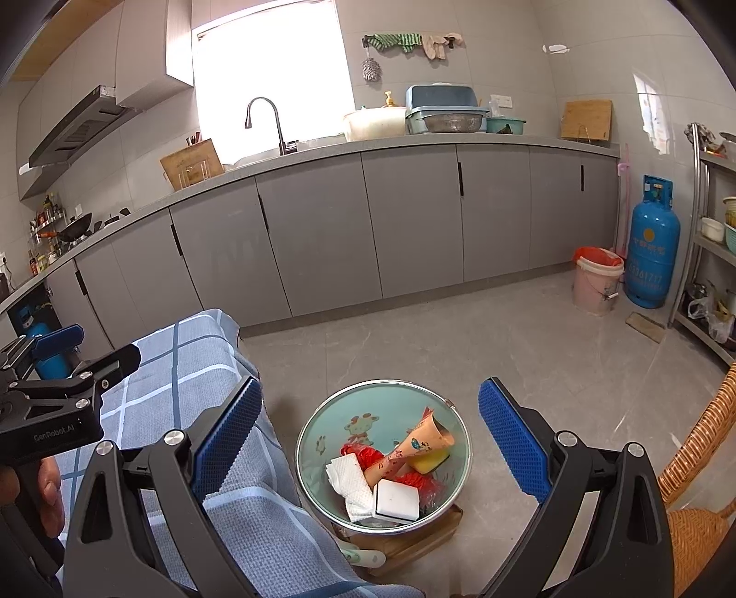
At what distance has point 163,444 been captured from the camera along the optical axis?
6.0cm

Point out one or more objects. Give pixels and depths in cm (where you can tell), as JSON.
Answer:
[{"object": "pink bucket", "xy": [595, 280], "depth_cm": 95.5}, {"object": "mint-green metal basin", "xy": [322, 423], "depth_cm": 37.5}, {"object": "orange paper cone", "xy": [409, 448], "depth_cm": 32.8}, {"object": "blue gas cylinder", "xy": [652, 248]}, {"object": "white tissue", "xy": [347, 480], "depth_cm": 34.6}, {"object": "white block", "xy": [395, 499], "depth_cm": 30.8}]

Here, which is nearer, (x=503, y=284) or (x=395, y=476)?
(x=395, y=476)

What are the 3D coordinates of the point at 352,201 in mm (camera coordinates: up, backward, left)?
(404, -1086, 64)

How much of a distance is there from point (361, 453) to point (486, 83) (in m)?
2.068

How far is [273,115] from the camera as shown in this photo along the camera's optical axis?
127.9 centimetres

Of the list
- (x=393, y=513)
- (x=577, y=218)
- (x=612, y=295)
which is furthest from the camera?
(x=577, y=218)

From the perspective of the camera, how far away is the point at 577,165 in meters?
1.101

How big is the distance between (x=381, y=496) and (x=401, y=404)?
14.5cm

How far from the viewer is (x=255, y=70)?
1.148m

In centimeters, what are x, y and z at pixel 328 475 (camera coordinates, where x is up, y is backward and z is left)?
(-25.3, -35.6, 5.9)

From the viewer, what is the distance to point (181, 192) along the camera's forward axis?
36.91 inches

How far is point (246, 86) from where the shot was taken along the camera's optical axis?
1190 mm

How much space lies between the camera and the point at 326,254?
117.4 cm

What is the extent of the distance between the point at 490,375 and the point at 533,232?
82.6cm

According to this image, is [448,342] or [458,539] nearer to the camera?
[458,539]

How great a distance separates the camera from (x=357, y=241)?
1169mm

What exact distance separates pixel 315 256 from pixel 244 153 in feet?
2.851
